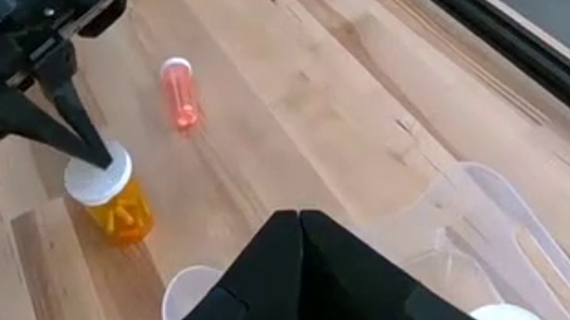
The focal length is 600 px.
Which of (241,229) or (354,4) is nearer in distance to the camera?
(241,229)

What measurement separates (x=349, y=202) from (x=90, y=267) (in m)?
0.189

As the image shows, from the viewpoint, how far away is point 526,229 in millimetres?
396

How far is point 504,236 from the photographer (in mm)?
395

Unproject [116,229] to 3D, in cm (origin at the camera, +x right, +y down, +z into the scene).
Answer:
(-11.7, 4.8, 40.9)

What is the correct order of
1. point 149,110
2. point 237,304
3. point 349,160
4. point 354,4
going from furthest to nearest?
point 354,4, point 149,110, point 349,160, point 237,304

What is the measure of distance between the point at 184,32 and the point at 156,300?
273 millimetres

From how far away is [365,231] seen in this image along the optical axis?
1.344 ft

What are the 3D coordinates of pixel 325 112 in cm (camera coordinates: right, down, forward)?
(3.2, -3.9, 47.8)

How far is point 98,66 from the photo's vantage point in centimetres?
54.8

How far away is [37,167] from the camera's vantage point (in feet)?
1.580

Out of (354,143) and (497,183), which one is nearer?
(497,183)

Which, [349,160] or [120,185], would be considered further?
[349,160]

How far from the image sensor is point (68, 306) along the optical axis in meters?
0.402

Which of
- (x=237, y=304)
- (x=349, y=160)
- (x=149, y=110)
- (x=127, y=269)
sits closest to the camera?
(x=237, y=304)

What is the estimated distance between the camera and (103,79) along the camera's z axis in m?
0.536

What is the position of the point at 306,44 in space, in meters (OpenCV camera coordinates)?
(0.019, -0.103, 0.528)

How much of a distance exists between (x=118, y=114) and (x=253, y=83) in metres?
0.121

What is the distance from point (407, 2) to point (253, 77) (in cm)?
16.0

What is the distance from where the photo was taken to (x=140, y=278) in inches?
16.11

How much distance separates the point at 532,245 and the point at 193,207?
0.758ft

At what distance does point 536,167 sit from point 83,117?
30.7 cm

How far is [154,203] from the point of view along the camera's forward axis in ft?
1.460
